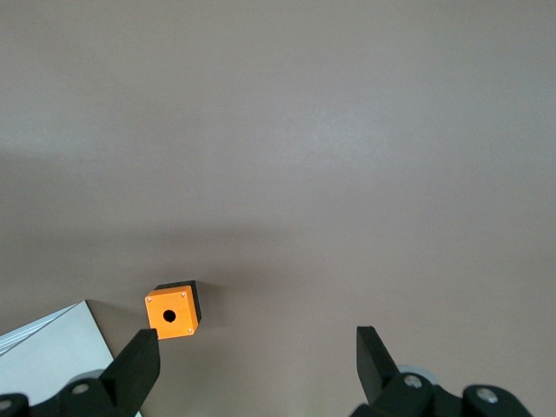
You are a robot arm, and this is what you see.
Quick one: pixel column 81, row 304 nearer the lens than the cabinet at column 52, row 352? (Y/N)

N

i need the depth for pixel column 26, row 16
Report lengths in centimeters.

56.9 centimeters or so.

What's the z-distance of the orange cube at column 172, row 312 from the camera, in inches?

It's 22.7 inches away.

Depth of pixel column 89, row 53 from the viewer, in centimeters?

It's roughly 57.7 centimeters from the lens.

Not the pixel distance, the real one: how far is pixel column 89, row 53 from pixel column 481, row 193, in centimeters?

That's roughly 73.6 centimeters.

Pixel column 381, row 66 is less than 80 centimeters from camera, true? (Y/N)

Y

